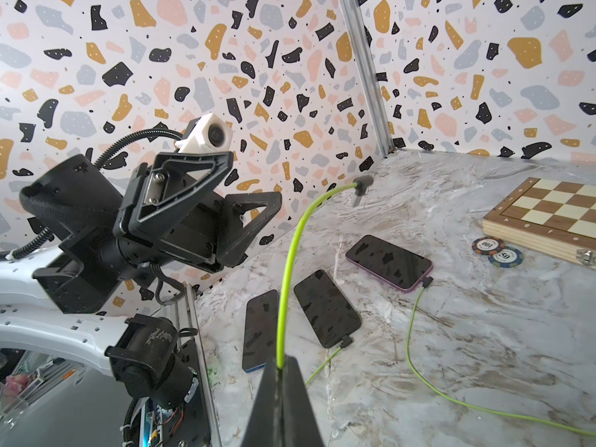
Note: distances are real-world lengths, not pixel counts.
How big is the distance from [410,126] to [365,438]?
71.8 cm

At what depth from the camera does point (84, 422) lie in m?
0.485

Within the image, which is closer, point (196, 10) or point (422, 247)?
point (422, 247)

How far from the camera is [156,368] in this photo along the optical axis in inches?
14.28

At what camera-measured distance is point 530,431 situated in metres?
0.261

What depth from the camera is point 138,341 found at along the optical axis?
1.192ft

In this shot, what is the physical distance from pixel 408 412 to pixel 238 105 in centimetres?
65.7

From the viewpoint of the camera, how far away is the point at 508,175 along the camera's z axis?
540 millimetres

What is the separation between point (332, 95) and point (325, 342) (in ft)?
2.051

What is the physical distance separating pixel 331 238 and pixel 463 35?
467 millimetres

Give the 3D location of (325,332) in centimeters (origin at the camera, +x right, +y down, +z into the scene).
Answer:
(4.2, 15.9, 42.2)

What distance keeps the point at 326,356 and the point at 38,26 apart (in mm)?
758

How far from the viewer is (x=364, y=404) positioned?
330mm

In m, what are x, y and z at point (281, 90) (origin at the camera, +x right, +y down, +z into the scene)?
(-0.047, -0.330, 0.703)

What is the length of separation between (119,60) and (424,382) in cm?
75.6

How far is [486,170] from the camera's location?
57.8cm

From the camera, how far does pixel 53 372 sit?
0.657m

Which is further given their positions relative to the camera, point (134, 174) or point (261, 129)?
point (261, 129)

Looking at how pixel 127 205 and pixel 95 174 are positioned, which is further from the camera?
pixel 95 174

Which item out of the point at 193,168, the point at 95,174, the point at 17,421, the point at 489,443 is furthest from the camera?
the point at 17,421

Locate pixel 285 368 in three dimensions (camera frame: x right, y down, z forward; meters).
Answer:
(-0.004, 0.044, 0.087)

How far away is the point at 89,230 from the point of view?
23.8 cm

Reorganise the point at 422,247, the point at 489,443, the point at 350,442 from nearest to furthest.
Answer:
the point at 489,443
the point at 350,442
the point at 422,247
